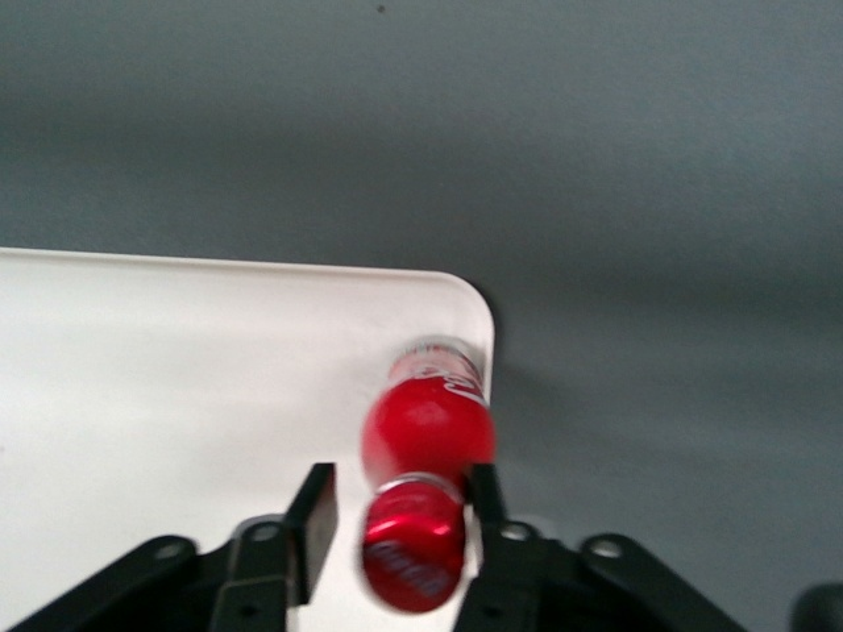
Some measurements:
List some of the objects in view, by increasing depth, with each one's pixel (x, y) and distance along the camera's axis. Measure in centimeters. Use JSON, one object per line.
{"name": "red coca-cola bottle", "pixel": [420, 436], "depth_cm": 16.3}
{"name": "white tray", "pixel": [142, 398], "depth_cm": 31.1}

